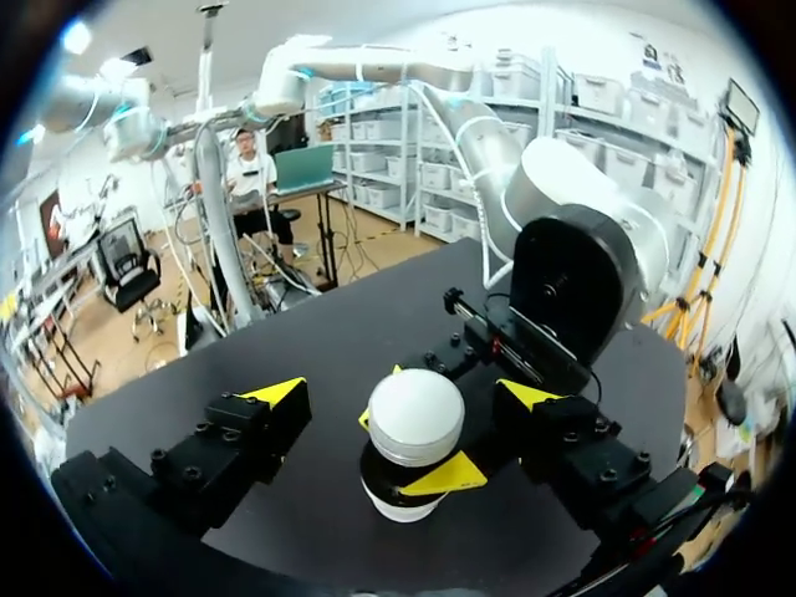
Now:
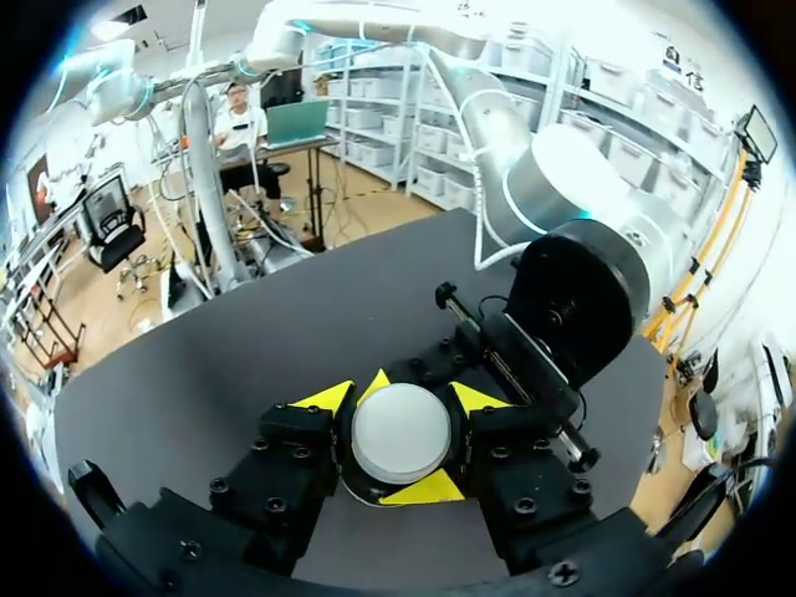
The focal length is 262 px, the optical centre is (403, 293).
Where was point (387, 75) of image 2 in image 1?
[386, 116]
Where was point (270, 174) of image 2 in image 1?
[282, 220]
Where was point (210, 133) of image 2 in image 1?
[222, 178]
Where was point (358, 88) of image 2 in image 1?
[360, 132]
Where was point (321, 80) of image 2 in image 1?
[324, 125]
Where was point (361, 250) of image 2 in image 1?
[374, 283]
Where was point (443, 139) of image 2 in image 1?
[446, 176]
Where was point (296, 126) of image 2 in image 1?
[304, 171]
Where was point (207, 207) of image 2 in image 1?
[222, 250]
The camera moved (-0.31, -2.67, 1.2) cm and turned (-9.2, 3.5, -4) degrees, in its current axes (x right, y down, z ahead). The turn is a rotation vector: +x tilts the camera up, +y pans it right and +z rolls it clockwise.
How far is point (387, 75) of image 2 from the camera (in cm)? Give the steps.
Same point in image 1: (386, 116)
Lens distortion: too large to triangulate
Estimated depth ≈ 198.0 cm
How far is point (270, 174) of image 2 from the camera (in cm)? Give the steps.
Same point in image 1: (282, 220)
Lens distortion: too large to triangulate
Estimated depth ≈ 152.0 cm
